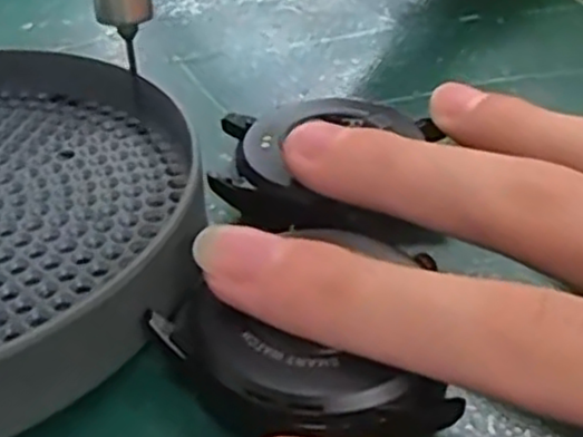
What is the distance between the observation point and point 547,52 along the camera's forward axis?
23.5cm

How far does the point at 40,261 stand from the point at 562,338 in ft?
0.305

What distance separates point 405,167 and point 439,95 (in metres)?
0.040

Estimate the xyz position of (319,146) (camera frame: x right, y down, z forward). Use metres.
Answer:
(0.006, -0.015, 0.156)

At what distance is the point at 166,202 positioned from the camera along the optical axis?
0.159 meters

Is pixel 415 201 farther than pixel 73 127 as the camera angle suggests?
No

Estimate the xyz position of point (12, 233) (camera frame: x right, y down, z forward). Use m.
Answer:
(-0.055, 0.003, 0.153)

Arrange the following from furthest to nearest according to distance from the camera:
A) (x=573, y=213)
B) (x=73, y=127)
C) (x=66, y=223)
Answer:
1. (x=73, y=127)
2. (x=66, y=223)
3. (x=573, y=213)

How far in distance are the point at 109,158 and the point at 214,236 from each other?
0.053 meters

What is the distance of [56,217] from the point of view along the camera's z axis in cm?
15.6

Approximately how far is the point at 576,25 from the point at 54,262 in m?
0.182

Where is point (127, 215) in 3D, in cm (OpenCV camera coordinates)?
(-3.3, -0.1, 15.6)

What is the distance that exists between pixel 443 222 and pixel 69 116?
0.099 meters

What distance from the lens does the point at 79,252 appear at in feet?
0.485

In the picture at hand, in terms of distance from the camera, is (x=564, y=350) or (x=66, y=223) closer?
(x=564, y=350)

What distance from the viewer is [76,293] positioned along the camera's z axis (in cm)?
13.9

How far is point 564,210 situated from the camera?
0.423ft

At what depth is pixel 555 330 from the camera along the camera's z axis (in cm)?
10.7

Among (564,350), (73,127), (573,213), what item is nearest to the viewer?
(564,350)

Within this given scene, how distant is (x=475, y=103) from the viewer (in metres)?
0.174

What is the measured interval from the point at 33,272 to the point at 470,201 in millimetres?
81

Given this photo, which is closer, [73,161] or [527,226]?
[527,226]

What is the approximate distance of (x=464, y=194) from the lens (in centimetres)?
13.9
